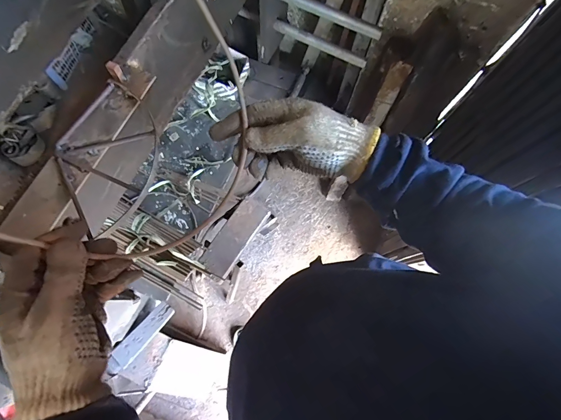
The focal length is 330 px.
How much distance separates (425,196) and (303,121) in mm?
141

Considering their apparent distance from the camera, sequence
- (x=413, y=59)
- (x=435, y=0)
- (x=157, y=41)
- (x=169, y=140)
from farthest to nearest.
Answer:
(x=169, y=140) → (x=413, y=59) → (x=435, y=0) → (x=157, y=41)

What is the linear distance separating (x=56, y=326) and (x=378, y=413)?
1.073 ft

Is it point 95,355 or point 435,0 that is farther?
point 435,0

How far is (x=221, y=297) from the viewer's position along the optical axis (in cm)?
125.4

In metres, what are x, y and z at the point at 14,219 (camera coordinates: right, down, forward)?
(-0.288, 0.011, 0.357)

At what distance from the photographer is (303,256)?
1.309 meters

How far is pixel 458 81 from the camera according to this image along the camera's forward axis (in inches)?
36.22

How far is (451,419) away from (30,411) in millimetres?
374

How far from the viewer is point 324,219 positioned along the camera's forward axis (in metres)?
1.339

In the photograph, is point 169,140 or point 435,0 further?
point 169,140

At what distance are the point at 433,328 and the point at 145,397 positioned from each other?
91.8 cm

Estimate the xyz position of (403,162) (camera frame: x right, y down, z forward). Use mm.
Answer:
(119, -47, 321)

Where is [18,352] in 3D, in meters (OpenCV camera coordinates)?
(-0.189, 0.103, 0.238)

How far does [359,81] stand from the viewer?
44.76 inches

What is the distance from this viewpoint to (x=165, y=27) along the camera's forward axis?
0.470 metres

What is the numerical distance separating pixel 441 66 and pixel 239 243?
0.748m

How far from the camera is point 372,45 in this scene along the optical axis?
38.51 inches

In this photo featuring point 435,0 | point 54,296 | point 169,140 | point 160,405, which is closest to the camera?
point 54,296

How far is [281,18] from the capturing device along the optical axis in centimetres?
85.4

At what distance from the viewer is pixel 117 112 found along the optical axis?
40.0cm

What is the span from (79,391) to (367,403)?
287 millimetres

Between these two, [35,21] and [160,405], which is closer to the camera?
[35,21]
